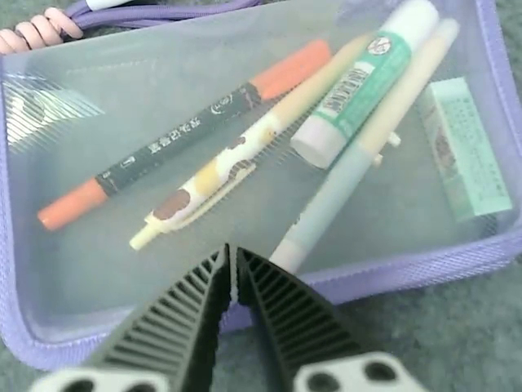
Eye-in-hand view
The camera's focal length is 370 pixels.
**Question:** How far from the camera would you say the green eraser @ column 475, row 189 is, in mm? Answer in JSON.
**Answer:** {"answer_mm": 162}

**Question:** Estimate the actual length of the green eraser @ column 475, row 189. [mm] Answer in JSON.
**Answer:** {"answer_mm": 65}

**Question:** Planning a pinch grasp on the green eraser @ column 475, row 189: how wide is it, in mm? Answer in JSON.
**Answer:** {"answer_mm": 26}

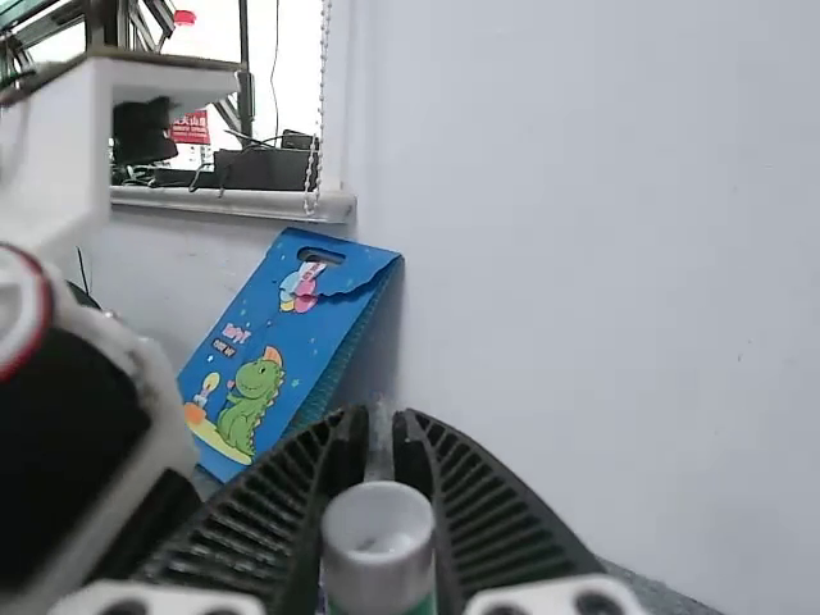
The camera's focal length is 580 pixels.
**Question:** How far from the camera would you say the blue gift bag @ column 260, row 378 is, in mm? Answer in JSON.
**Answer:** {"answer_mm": 572}

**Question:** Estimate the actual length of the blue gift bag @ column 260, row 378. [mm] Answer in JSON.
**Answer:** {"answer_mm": 263}

